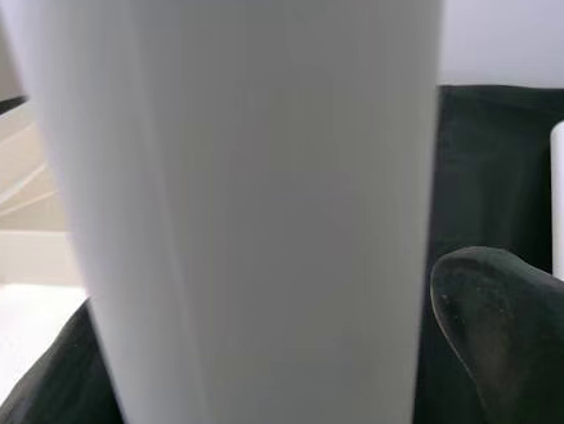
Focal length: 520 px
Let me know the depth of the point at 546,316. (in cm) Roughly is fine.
The estimated depth of the point at 546,316 from the camera is 7 centimetres.
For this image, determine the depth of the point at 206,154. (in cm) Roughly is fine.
The camera is separated from the point at 206,154 by 5 centimetres.
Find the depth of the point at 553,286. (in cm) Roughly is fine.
From the lens, the point at 553,286 is about 7 centimetres away.
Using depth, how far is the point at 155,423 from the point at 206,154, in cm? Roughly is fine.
Taking depth into account, the point at 155,423 and the point at 206,154 are 3 centimetres apart.
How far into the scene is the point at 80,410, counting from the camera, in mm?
The estimated depth of the point at 80,410 from the camera is 59 millimetres.
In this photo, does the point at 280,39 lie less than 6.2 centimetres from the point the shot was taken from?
Yes
